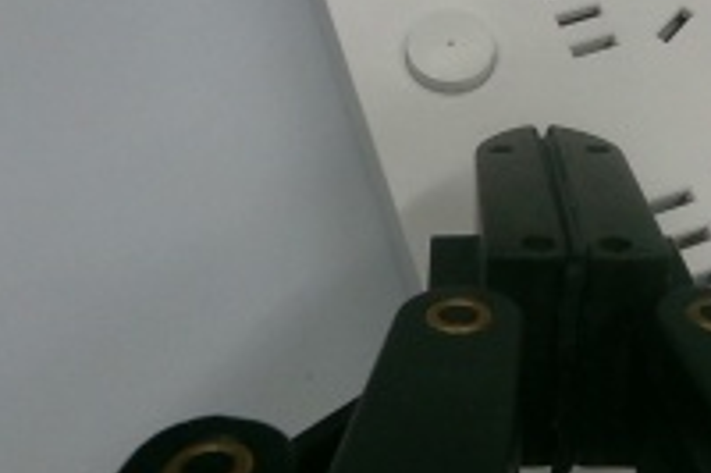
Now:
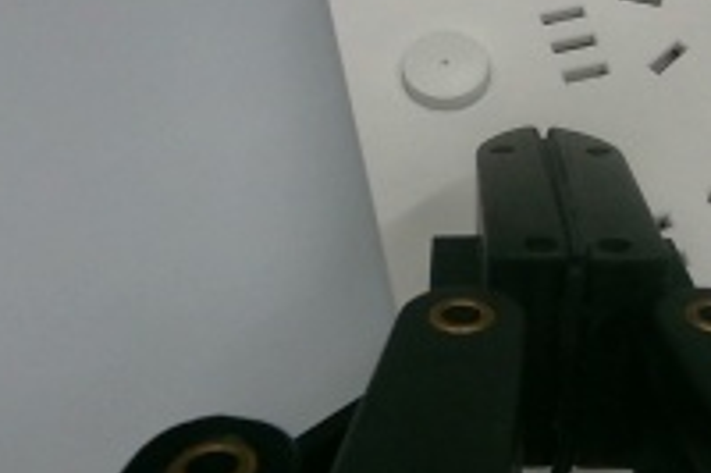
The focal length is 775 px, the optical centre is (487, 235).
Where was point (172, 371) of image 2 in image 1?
[143, 173]
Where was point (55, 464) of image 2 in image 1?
[41, 259]
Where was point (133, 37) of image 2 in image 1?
out of view
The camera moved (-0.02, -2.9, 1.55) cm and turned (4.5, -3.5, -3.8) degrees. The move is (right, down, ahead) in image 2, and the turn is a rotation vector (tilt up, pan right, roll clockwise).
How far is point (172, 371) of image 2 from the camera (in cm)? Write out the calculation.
In image 1: (143, 173)
Lens distortion: small
Without the rotation = (143, 173) rotated by (-4.5, 3.5, 3.8) degrees = (202, 214)
Shift in y = 214 − 371 = -157 px
Pixels from centre = 214 − 235 = -21 px
Depth = (focal length × move down − pixels from centre × move ahead) / shift = (775 × (-2.9) − (-21) × 1.55) / (-157) = (-2247.5 − (-32.55)) / (-157) = -2214.95 / (-157) = 14.1 cm
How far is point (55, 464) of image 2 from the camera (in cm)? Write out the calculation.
In image 1: (41, 259)
Lens distortion: small
Without the rotation = (41, 259) rotated by (-4.5, 3.5, 3.8) degrees = (98, 291)
Shift in y = 291 − 464 = -173 px
Pixels from centre = 291 − 235 = 56 px
Depth = (focal length × move down − pixels from centre × move ahead) / shift = (775 × (-2.9) − 56 × 1.55) / (-173) = (-2247.5 − 86.8) / (-173) = -2334.3 / (-173) = 13.5 cm
